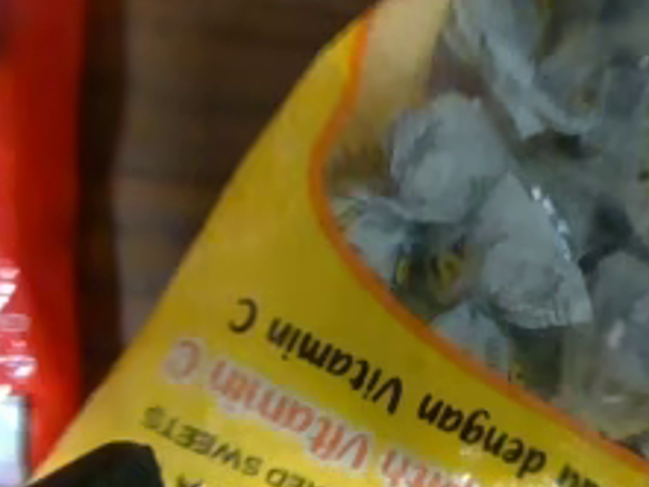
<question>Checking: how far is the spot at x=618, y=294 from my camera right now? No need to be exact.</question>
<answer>around 12 centimeters</answer>
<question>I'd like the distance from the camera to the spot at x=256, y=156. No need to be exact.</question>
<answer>around 13 centimeters</answer>
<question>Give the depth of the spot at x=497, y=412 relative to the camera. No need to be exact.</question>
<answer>around 12 centimeters</answer>
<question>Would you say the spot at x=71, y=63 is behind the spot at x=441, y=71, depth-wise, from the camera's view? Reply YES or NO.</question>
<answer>YES</answer>
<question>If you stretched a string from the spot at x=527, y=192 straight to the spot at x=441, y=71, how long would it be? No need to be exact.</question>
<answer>around 2 centimeters</answer>
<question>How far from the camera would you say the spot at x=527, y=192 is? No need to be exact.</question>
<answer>around 12 centimeters</answer>
